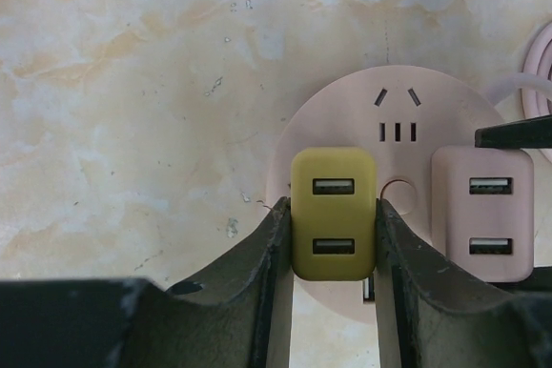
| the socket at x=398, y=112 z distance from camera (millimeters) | 166 |
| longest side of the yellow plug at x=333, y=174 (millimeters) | 39 |
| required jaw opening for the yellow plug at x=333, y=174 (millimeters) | 25 |
